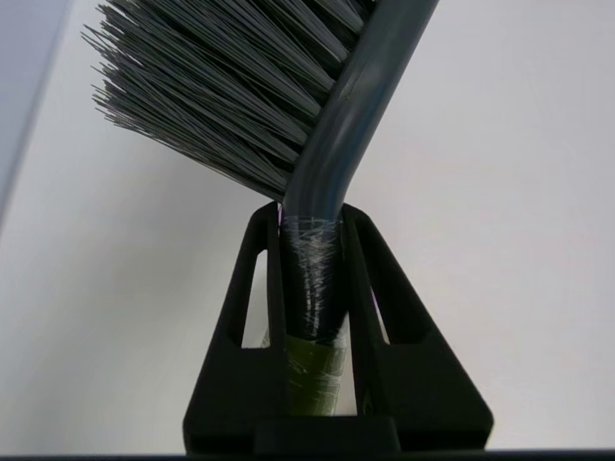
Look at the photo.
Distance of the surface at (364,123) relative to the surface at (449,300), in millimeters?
The distance is about 238 millimeters.
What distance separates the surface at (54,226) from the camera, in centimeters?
Roughly 35.5 centimeters from the viewpoint.
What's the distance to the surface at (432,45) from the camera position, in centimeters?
The surface at (432,45) sits about 35.2 centimeters away.
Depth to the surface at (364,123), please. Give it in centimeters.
Depth: 10.9 centimeters.
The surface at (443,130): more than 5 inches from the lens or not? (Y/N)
Y
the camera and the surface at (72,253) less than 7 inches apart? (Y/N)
N
